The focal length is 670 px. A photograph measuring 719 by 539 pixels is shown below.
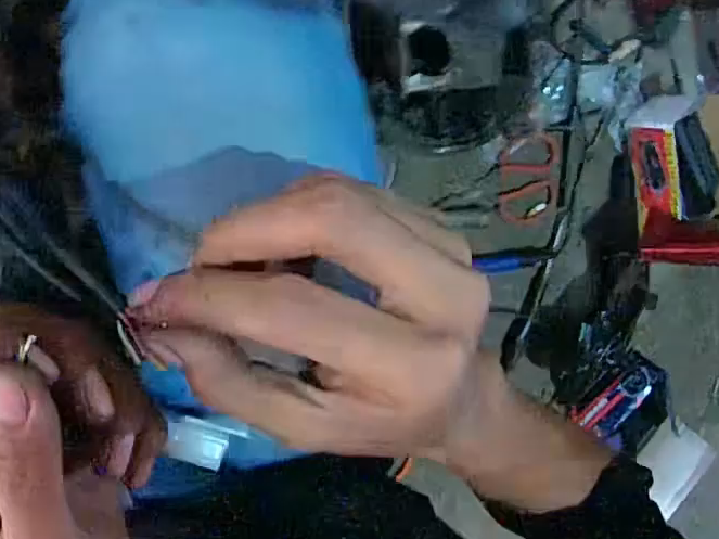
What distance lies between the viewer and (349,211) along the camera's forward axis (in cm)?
18.5

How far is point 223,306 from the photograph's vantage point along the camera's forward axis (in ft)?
0.575

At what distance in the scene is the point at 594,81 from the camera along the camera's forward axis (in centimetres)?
76.4

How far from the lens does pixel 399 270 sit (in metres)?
0.194

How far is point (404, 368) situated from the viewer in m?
0.191

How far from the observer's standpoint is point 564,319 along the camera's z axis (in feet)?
2.821

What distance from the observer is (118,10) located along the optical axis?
0.197 meters
